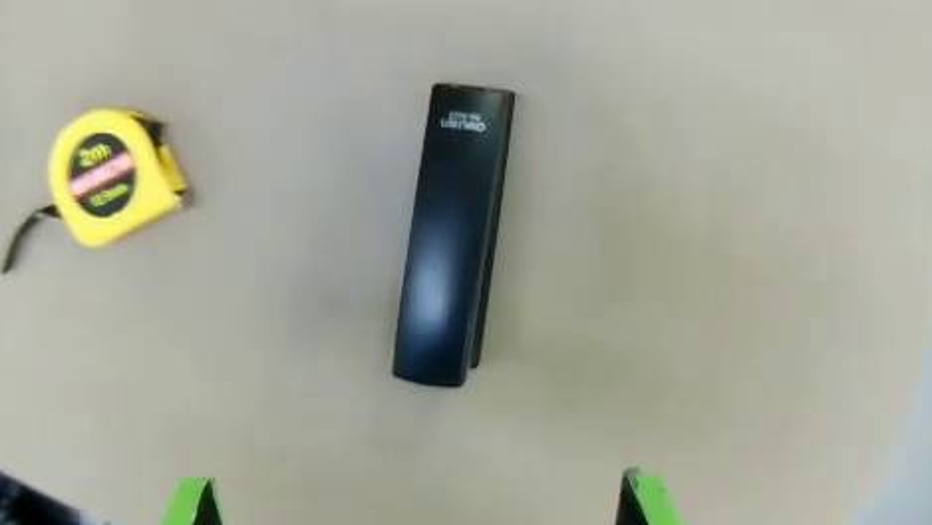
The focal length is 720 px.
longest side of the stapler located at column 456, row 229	4 inches
